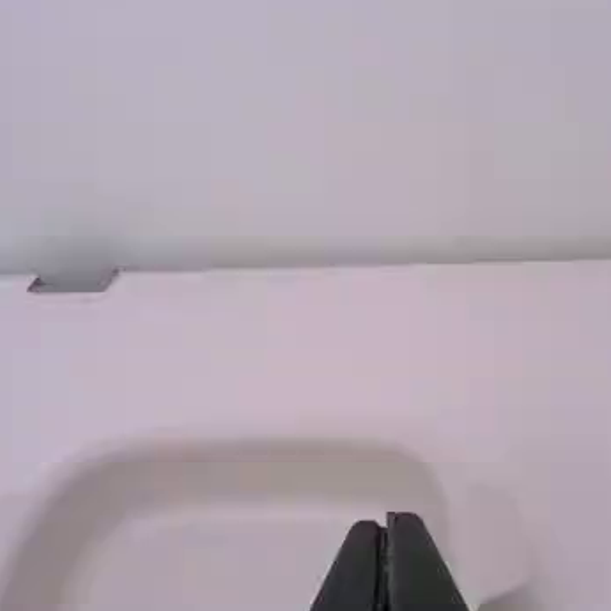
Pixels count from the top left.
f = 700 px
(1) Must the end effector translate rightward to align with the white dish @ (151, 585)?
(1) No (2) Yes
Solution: (1)
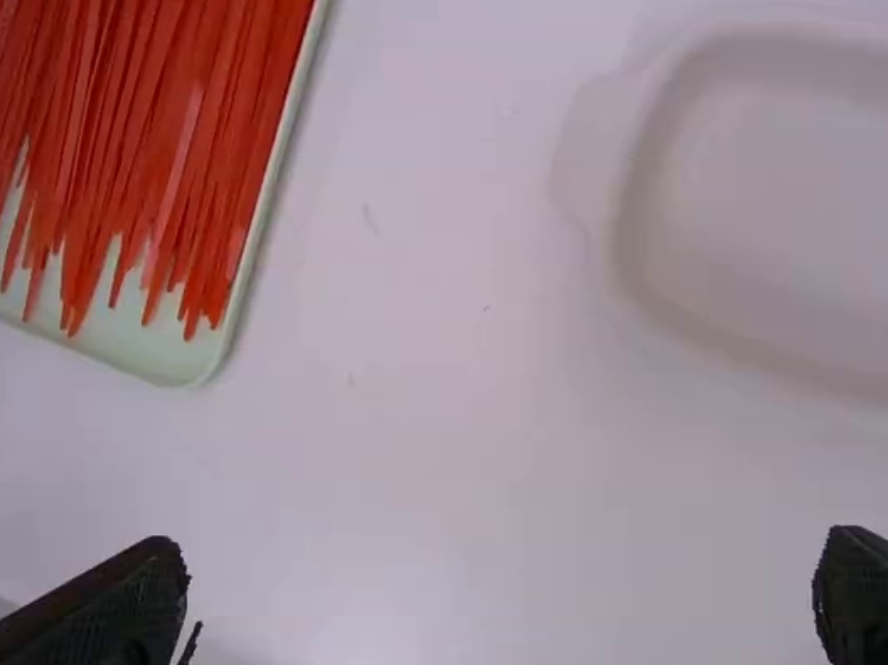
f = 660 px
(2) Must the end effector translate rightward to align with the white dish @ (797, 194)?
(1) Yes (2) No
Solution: (1)
